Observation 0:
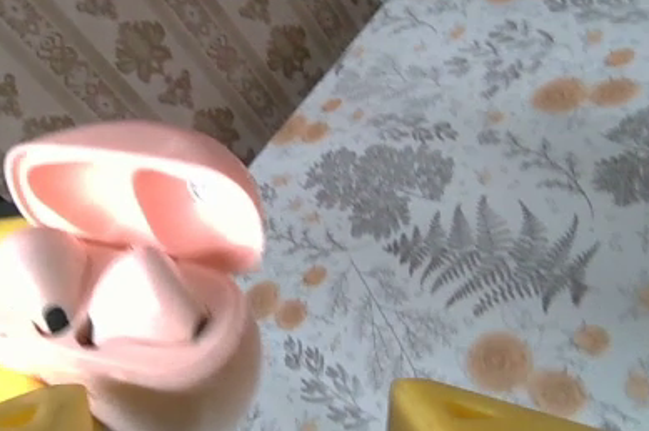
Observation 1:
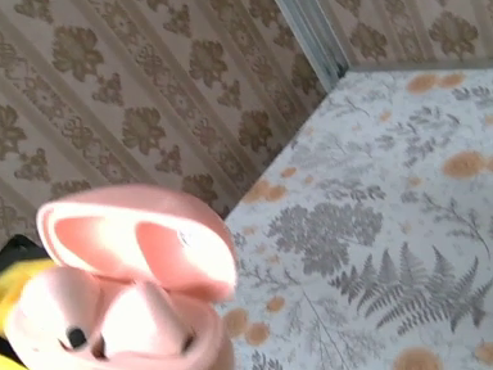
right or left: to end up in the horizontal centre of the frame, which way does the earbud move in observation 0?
Right.
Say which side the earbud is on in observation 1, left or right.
Left.
